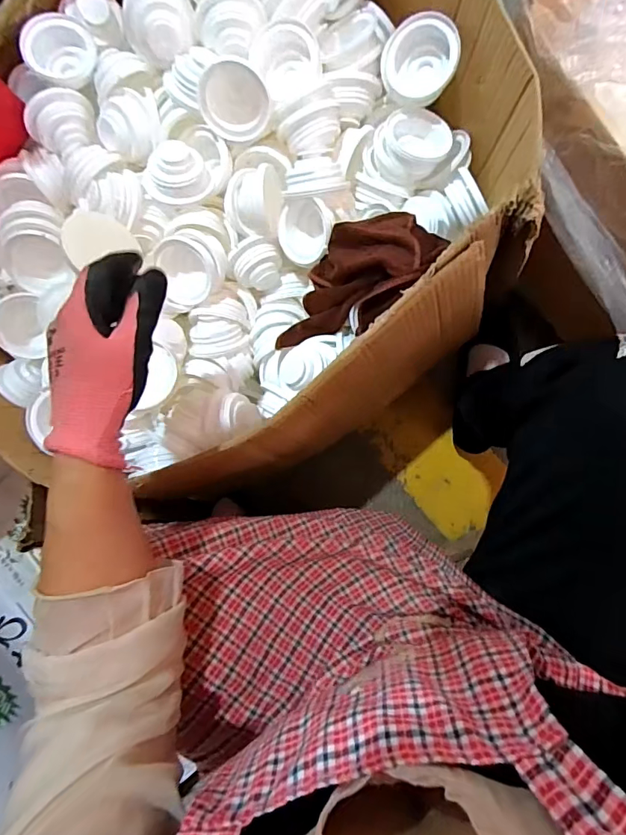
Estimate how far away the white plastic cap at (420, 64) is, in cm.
48.9
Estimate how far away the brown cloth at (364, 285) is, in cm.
49.3
